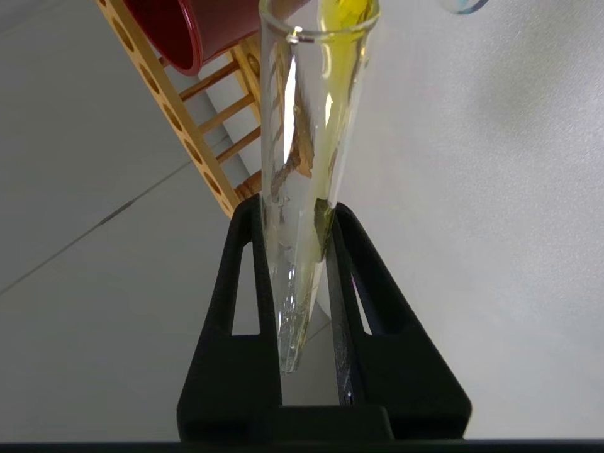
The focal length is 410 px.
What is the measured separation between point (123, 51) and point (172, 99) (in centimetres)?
23.1

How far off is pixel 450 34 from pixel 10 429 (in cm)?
63.9

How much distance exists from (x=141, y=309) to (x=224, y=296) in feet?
1.682

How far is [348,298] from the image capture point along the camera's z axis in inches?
3.56

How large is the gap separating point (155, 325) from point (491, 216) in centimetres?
48.8

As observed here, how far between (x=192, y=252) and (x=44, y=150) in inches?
9.02

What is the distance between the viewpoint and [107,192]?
1.544 feet

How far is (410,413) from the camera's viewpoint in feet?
0.221

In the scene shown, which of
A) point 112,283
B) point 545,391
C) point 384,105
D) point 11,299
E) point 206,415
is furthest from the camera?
point 112,283

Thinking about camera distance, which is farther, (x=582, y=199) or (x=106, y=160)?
(x=106, y=160)

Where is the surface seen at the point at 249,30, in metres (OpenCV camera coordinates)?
(-0.022, -0.080, 0.162)

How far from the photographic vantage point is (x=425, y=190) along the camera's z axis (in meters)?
0.256

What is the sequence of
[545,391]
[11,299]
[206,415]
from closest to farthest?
1. [206,415]
2. [545,391]
3. [11,299]

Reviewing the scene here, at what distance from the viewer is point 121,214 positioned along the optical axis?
490 millimetres

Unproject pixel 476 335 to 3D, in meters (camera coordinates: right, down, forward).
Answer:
(0.133, 0.084, 0.324)

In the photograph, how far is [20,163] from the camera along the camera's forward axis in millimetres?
408

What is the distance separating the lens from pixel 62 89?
1.331ft

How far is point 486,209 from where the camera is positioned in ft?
0.733

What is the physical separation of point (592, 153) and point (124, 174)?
0.454 meters

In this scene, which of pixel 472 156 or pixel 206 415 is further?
pixel 472 156

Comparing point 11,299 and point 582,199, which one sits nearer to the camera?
point 582,199

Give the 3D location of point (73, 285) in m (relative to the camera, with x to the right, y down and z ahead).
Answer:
(-0.286, 0.074, 0.483)

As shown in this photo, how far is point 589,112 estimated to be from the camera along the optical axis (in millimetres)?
149
